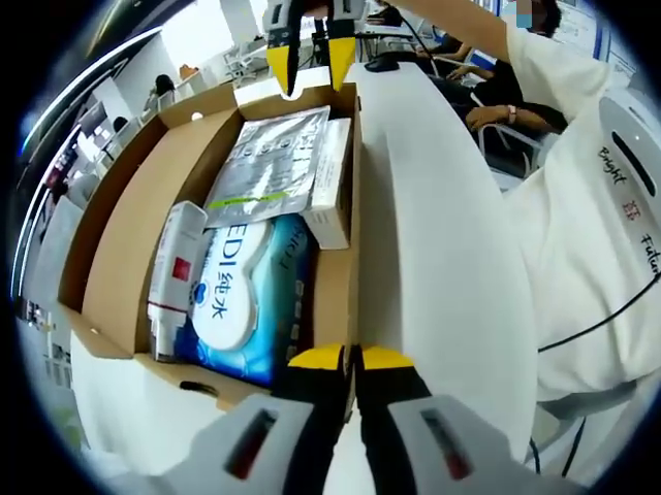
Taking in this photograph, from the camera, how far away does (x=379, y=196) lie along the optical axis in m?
0.230

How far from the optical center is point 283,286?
0.491 feet

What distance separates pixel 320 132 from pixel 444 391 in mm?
256

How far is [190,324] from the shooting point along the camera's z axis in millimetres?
125

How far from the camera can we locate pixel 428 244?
199 mm

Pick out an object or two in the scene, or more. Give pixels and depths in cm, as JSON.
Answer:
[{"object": "white worktop", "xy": [434, 258], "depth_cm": 19.2}]

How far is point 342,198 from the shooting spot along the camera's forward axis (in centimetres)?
15.9

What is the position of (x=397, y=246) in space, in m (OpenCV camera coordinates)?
(0.048, -0.004, 0.202)

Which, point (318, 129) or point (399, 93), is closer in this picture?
point (318, 129)

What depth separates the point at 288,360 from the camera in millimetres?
140

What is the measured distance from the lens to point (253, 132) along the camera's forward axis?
8.27 inches

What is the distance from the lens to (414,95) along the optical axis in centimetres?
34.1

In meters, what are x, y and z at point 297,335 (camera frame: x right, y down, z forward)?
(-0.038, 0.067, 0.161)

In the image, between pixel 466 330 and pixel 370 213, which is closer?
pixel 466 330

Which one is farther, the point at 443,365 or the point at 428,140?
the point at 428,140

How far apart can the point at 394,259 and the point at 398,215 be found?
0.164ft

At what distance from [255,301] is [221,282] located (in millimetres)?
31

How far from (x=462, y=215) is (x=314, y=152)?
0.534 feet
